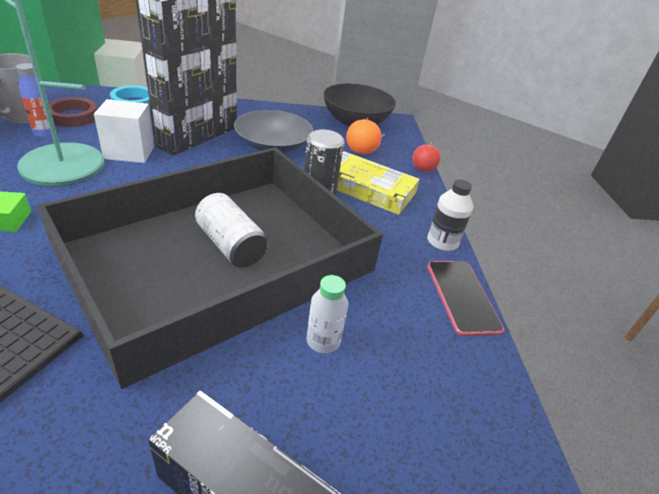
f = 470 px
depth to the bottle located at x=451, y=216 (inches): 30.4
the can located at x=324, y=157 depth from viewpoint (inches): 32.2
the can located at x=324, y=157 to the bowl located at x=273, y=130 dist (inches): 12.1
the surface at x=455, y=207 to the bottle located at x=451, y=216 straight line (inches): 0.7
